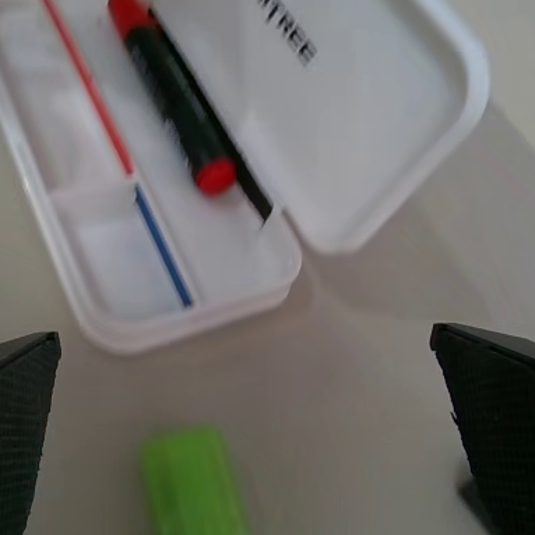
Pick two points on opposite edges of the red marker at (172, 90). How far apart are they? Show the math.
Real size ≈ 1.7 cm
Edges: (154, 100), (187, 82)
Size in pixels = √((187 − 154)² + (100 − 82)²) = 38 px
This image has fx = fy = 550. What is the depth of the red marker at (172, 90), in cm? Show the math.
Depth = focal length × real size / size in pixels = 550 × 1.7 / 38 = 24.6 cm
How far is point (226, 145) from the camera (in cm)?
23.8
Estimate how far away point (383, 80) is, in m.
0.177
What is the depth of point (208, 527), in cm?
16.8
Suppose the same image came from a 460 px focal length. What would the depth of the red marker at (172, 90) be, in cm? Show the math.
Depth = focal length × real size / size in pixels = 460 × 1.7 / 38 = 20.6 cm
